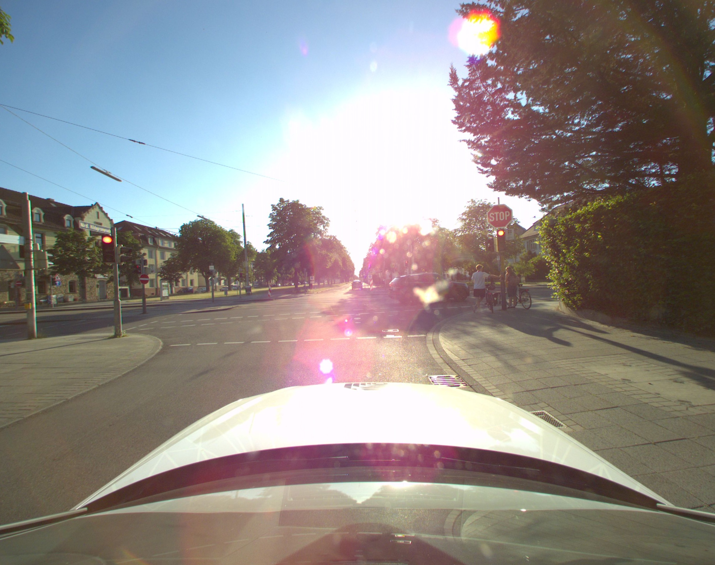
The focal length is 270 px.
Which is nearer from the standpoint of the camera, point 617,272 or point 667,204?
point 667,204

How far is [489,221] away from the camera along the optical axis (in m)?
10.4

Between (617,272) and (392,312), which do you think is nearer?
(617,272)

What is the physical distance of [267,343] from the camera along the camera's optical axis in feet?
22.7

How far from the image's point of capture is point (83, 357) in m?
5.63

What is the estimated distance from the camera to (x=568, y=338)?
545cm

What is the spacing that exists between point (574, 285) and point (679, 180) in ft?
11.0

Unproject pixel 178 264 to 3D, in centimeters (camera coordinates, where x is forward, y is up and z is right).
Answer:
(5576, 339, -3826)

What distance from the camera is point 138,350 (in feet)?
20.8

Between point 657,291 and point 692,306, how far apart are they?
538mm

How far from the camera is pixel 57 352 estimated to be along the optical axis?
19.9 ft

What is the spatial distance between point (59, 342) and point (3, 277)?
47.8 meters

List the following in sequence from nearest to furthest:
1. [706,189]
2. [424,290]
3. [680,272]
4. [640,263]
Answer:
[706,189], [680,272], [640,263], [424,290]

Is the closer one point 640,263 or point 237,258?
point 640,263

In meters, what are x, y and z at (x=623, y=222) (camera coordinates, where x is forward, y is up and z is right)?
(5.62, 1.22, 5.47)

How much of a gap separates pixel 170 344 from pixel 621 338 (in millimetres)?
10316

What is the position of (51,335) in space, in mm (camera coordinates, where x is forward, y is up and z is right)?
(10124, -2028, -11756)

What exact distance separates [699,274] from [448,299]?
10293 millimetres

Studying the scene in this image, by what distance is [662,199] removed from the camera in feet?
16.2

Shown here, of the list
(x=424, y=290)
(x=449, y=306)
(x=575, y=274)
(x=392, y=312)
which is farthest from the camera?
(x=424, y=290)

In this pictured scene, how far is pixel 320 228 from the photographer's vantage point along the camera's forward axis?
52.8 meters

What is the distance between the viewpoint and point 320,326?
922 cm

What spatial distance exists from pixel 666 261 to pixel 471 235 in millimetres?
31225
